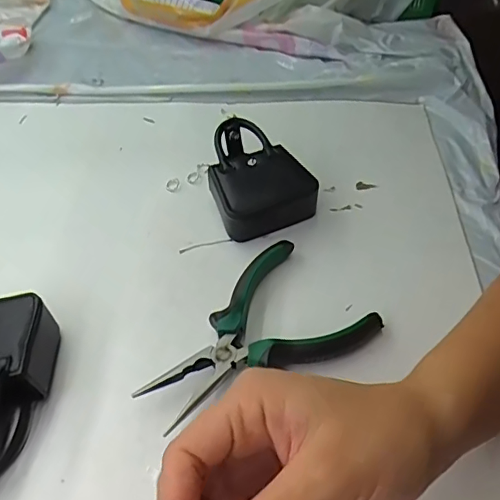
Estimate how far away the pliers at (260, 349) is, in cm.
33.0
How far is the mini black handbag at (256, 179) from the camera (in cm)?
41.5
